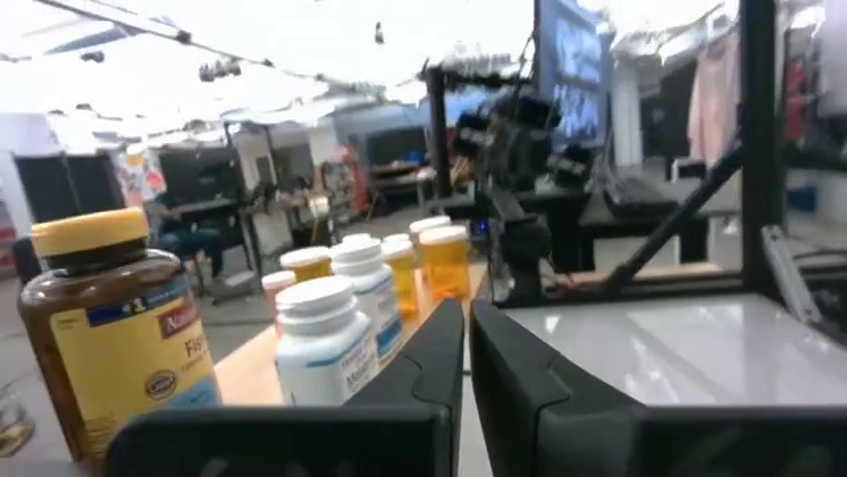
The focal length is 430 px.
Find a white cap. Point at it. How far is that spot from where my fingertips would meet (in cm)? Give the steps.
Where the fingertips would meet: at (467, 317), depth ≈ 11.0 cm
White cap: at (307, 256), depth ≈ 41.2 cm
Ahead = object depth - fingertip depth = 41.2 - 11.0 = 30.2 cm
Right of the fingertips ≈ -12.5 cm
Down from the fingertips ≈ -0.6 cm
Total distance = √(ahead² + right² + down²) = √(30.2² + (-12.5)² + (-0.6)²) = 32.7 cm
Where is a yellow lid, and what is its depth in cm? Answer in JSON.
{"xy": [93, 231], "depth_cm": 24.4}
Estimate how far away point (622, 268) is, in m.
0.718
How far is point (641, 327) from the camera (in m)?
0.619
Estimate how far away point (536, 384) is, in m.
0.064
